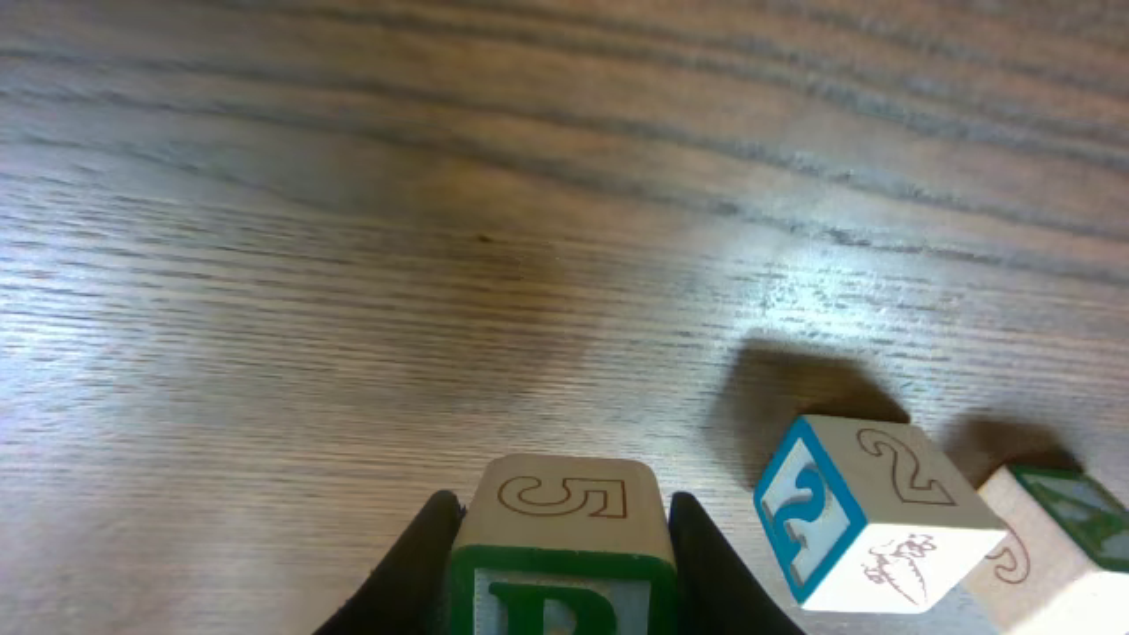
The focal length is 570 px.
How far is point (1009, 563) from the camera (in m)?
0.133
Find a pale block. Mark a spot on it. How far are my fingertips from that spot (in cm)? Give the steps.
Where the fingertips would meet: at (558, 525), depth ≈ 9.5 cm
Pale block: at (879, 522), depth ≈ 10.1 cm
Ahead = object depth - fingertip depth = 10.1 - 9.5 = 0.6 cm
Right of the fingertips ≈ 5.7 cm
Down from the fingertips ≈ 0.2 cm
Distance = √(ahead² + right² + down²) = √(0.6² + 5.7² + 0.2²) = 5.7 cm
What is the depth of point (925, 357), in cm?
11.9
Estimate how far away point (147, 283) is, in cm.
9.4
